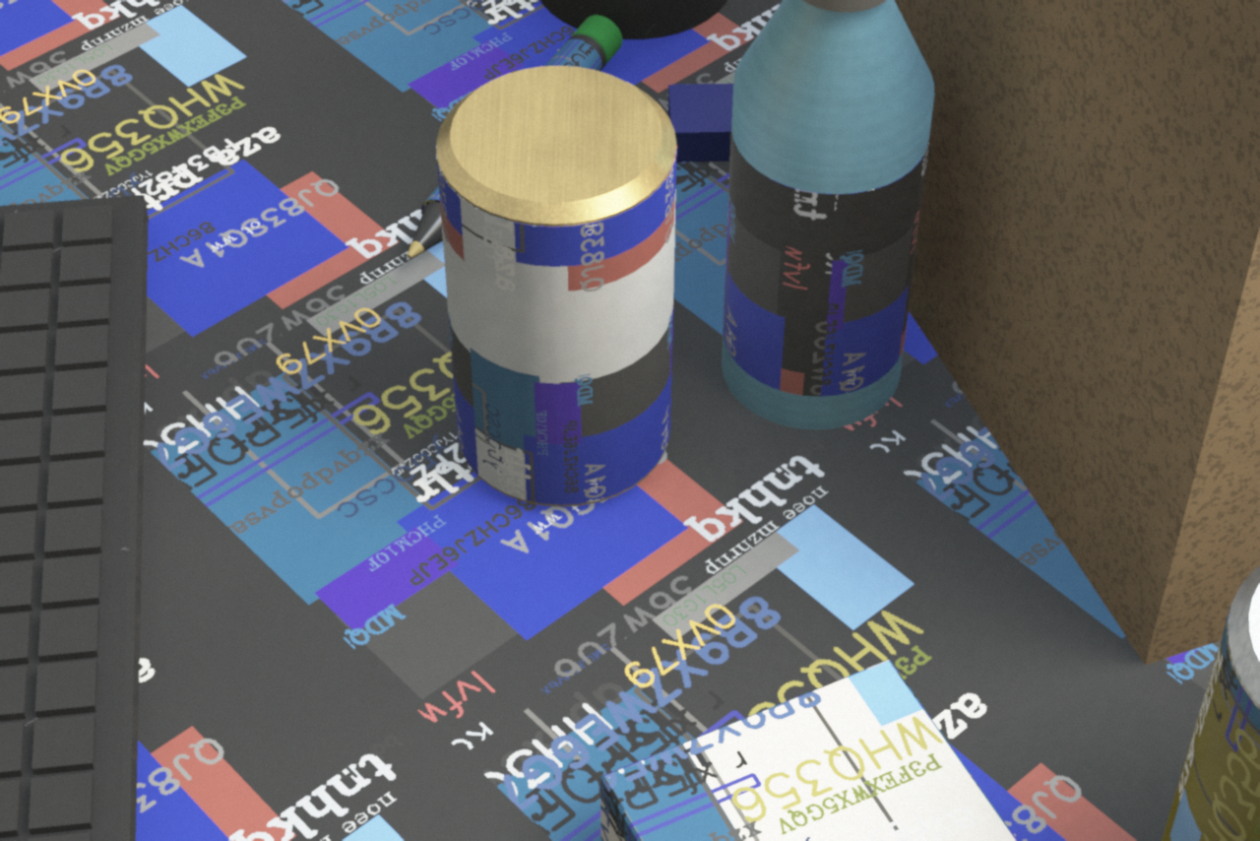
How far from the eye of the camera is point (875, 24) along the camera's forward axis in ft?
2.137

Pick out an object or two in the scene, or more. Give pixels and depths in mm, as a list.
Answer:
- can (559, 282): 649 mm

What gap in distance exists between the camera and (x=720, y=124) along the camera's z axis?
824 mm

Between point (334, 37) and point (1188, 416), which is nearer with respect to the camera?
point (1188, 416)

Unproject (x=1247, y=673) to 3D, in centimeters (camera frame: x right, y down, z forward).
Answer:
(13.7, 5.6, 53.0)

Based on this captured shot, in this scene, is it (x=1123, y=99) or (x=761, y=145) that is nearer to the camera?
(x=1123, y=99)

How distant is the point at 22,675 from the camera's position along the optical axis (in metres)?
0.657

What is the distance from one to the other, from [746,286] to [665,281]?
0.046m

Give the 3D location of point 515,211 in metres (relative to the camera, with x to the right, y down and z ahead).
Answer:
(-0.031, -0.056, 0.635)

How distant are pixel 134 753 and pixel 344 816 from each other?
60 mm

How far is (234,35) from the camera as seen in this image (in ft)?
2.885

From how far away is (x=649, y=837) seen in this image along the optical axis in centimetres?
60.5

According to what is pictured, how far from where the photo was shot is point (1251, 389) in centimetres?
60.4

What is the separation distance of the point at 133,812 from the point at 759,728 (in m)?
0.169

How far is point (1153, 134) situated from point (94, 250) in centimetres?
35.3

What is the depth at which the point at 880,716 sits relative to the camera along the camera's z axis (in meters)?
0.631

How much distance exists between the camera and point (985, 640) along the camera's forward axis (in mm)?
687

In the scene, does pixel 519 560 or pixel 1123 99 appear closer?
pixel 1123 99
